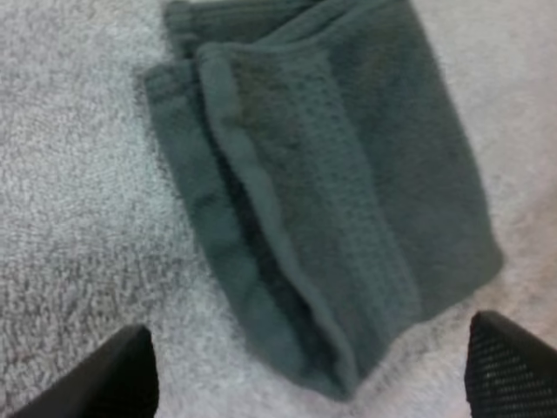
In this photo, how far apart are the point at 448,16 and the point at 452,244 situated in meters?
0.12

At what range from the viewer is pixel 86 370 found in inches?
4.01

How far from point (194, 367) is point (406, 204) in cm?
12.5

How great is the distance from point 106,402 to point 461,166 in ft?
0.72

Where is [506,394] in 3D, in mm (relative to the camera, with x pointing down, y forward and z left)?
(29, 87, -35)

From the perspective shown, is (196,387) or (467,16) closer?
(196,387)

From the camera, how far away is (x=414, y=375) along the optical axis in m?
0.23

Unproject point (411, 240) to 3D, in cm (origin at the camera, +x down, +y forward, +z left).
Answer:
(1.0, 24.0, -5.5)

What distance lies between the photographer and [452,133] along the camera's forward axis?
0.27 m

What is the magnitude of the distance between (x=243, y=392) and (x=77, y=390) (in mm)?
89

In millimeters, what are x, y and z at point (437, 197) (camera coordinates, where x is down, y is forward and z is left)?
(-10, 257, -71)

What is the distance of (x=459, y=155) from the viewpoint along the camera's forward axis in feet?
0.90

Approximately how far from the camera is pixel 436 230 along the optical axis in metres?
0.25

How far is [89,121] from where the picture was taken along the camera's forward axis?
0.528 feet

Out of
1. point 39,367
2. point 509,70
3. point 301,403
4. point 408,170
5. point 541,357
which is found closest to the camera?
point 541,357

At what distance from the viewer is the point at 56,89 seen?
0.16 metres

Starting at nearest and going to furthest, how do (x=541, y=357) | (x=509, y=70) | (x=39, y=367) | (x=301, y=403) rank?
(x=541, y=357)
(x=39, y=367)
(x=301, y=403)
(x=509, y=70)

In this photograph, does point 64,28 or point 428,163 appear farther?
point 428,163

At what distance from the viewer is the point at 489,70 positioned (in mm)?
305

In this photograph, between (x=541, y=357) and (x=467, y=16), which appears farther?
(x=467, y=16)

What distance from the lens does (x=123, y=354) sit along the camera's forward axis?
109 mm

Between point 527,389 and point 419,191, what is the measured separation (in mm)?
176

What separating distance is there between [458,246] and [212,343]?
141 millimetres
